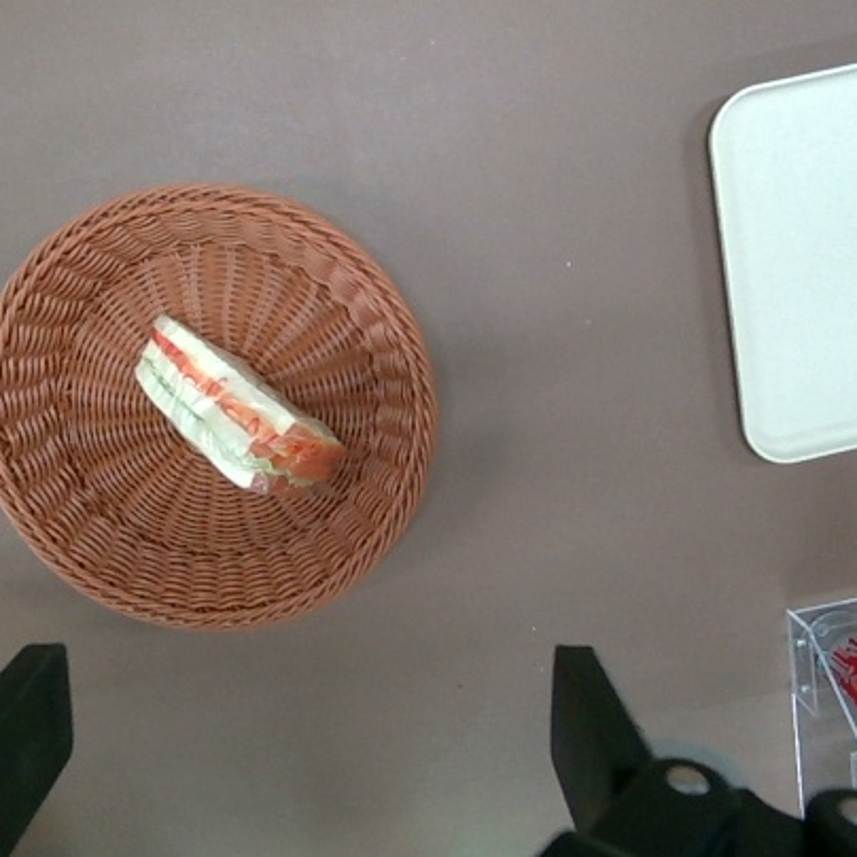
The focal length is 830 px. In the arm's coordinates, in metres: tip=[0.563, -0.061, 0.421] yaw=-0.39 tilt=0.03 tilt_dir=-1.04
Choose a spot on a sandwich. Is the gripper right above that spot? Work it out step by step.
Sandwich: at (236, 408)
Spot straight below the gripper: (341, 360)
Error right in the image ~ -0.060 m
Error up in the image ~ -0.013 m
Image right, in the arm's axes = (cos(yaw), sin(yaw)) = (cos(-0.39), sin(-0.39)) = (0.925, -0.380)
Image up, in the arm's axes = (-sin(yaw), cos(yaw)) = (0.380, 0.925)
Move = error right * image right + error up * image up = -0.060 * (0.925, -0.380) + (-0.013) * (0.380, 0.925) = (-0.060, 0.011) m
Target = tip + move = (0.563, -0.061) + (-0.060, 0.011) = (0.503, -0.050) m
Distance to move = sqrt((-0.060)**2 + 0.011**2) = 0.061 m
Lined up (within 0.02 m)? 0.061 >= 0.02, so no
